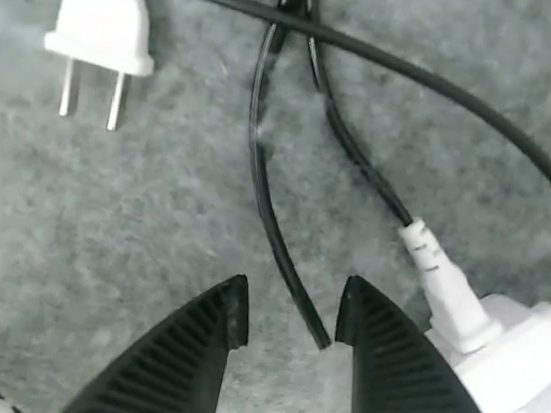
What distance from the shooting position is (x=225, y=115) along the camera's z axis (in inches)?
5.25

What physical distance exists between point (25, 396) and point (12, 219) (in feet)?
0.26

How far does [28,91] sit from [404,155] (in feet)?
0.36

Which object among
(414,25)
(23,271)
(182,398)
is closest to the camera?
(182,398)

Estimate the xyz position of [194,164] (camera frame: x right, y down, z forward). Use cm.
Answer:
(-2.5, -1.3, 14.0)

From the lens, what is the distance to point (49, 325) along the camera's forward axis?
0.538 feet

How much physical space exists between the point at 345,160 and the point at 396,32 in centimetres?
3.8

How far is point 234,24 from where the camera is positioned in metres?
0.12

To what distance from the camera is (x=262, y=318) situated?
165 millimetres

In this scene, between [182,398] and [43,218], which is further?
[43,218]

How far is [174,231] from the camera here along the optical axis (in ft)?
0.49

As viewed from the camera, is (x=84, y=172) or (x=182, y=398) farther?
(x=84, y=172)

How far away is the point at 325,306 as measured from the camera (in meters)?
0.16

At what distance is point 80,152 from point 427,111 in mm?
103

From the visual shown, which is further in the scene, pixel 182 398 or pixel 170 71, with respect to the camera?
pixel 170 71

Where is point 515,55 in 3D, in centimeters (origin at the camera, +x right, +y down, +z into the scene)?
(6.6, -4.2, 12.8)

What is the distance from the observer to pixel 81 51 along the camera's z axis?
0.12m

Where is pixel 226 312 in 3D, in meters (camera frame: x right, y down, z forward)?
(-0.012, 0.027, 0.114)

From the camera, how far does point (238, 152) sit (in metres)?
0.14

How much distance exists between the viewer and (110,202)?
0.474 feet

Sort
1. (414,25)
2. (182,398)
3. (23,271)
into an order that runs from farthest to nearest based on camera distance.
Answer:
(23,271), (414,25), (182,398)

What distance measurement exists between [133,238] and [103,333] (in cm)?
4.3

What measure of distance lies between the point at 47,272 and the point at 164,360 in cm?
8.2
